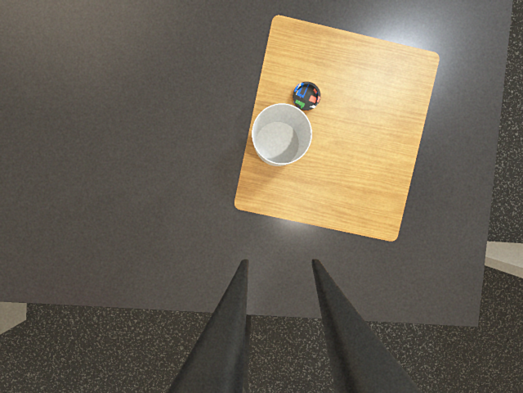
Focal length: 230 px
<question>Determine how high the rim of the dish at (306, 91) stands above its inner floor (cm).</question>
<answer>0.9</answer>
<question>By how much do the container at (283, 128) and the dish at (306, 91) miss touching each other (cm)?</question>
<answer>3.6</answer>
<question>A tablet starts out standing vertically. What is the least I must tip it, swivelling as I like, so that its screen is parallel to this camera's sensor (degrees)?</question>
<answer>87</answer>
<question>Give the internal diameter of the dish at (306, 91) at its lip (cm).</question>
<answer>4.6</answer>
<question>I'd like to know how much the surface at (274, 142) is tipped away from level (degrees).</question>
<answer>0</answer>
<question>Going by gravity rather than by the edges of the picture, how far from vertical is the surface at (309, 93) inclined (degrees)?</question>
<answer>89</answer>
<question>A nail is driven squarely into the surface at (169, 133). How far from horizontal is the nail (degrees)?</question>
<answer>90</answer>
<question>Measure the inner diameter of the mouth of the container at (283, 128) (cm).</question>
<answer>9.5</answer>
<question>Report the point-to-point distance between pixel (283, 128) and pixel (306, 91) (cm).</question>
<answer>8.7</answer>
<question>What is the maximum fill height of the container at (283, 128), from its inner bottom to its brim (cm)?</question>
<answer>8.2</answer>
